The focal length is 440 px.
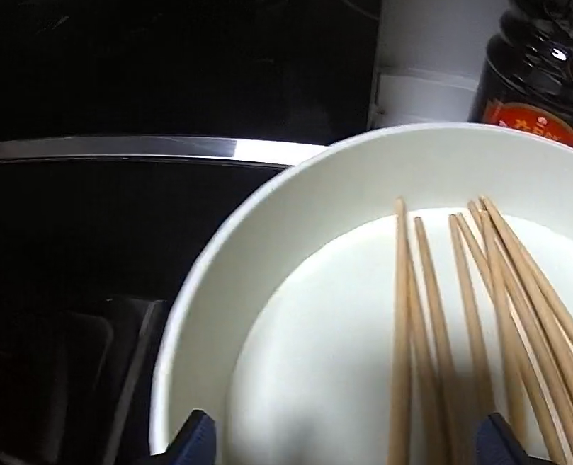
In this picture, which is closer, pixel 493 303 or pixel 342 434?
pixel 342 434

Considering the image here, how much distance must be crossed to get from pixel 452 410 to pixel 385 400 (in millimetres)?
31

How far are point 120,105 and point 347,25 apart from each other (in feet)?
0.611

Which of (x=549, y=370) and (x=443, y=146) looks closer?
(x=549, y=370)

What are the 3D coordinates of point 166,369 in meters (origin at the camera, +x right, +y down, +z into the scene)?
(-0.041, 0.044, 0.137)

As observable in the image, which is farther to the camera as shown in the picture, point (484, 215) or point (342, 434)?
point (484, 215)

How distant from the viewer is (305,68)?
27.1cm

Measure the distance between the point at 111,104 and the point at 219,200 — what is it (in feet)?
0.431

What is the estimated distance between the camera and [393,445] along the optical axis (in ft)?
0.540

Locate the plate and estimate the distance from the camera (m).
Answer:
(276, 255), 0.208 m

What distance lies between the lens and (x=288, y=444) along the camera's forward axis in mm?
171

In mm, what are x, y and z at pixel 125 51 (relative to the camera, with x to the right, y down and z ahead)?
(-120, -135, 284)

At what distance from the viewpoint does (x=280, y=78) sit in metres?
0.281

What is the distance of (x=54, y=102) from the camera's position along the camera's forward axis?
13.01 inches

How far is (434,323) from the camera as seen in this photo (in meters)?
0.201

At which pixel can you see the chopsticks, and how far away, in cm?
(461,398), 17.7 cm

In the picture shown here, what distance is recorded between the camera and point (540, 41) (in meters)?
0.200

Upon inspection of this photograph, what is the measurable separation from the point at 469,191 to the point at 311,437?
6.45 inches

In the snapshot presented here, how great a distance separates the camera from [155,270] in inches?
10.35
